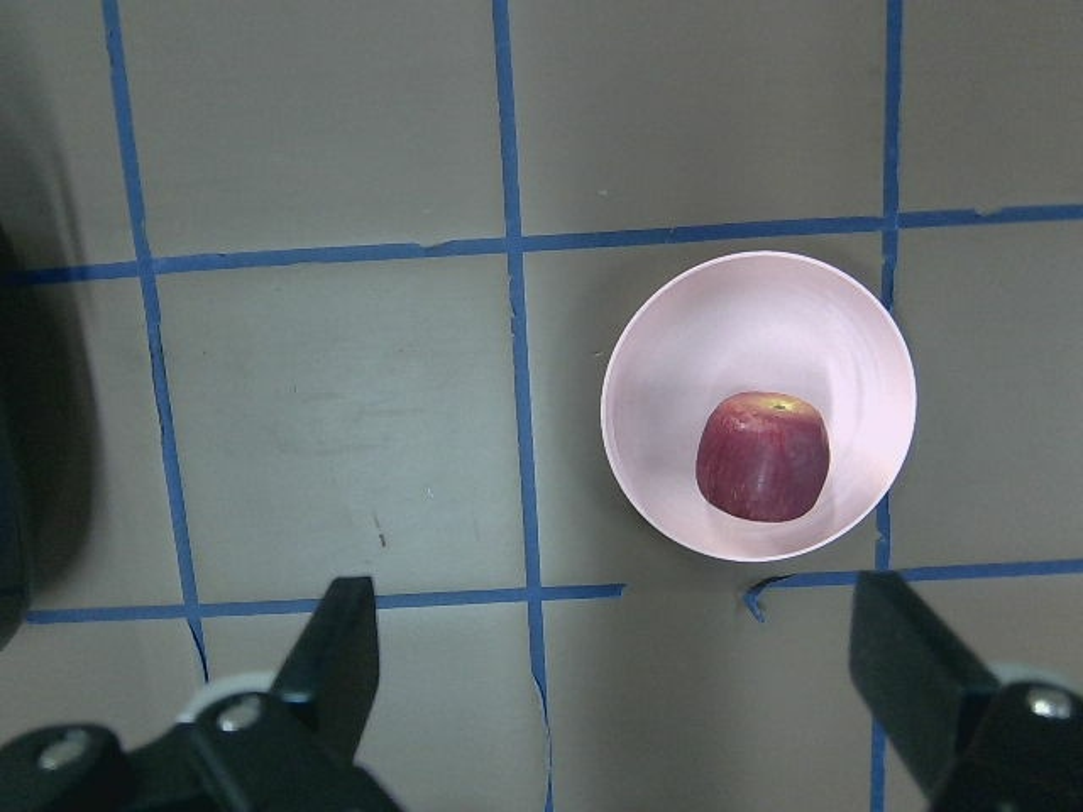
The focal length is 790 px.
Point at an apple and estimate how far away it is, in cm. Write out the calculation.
Pixel: (765, 452)
Edges: (698, 445), (829, 467)
Apparent span = √((829 - 698)² + (467 - 445)²) = 133 px
True span ≈ 7.5 cm
Depth = focal length · true span / apparent span = 790 · 7.5 / 133 = 44.5 cm
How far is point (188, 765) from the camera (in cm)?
9.3
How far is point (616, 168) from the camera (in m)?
0.496
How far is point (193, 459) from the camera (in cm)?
53.1
